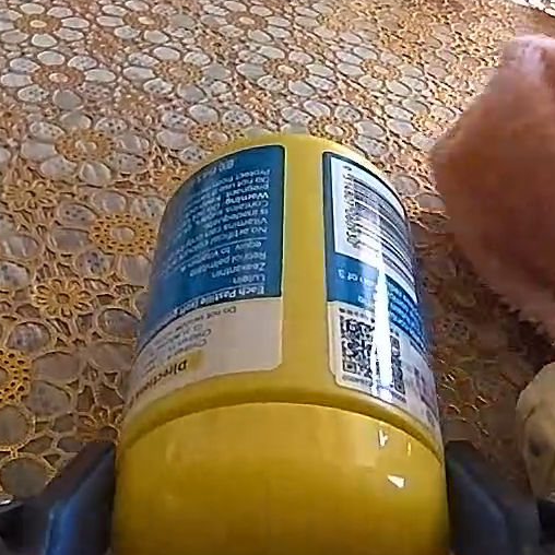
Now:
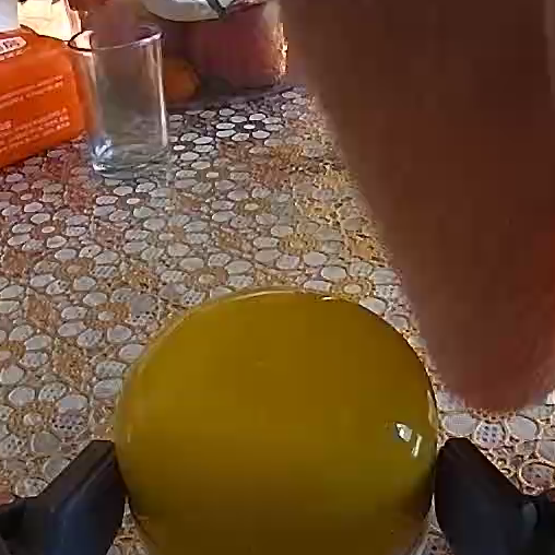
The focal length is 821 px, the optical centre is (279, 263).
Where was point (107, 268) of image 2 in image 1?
out of view
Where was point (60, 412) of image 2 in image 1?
[87, 80]
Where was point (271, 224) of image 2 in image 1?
[314, 1]
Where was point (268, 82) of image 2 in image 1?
out of view
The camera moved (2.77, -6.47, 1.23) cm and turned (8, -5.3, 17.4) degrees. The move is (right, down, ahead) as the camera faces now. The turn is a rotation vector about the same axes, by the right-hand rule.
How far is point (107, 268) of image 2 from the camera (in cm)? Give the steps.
In image 1: out of view, so can't triangulate
Estimated depth ≈ 39.3 cm
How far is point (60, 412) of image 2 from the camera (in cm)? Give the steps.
In image 1: (87, 80)
Lens distortion: too large to triangulate
Estimated depth ≈ 30.7 cm
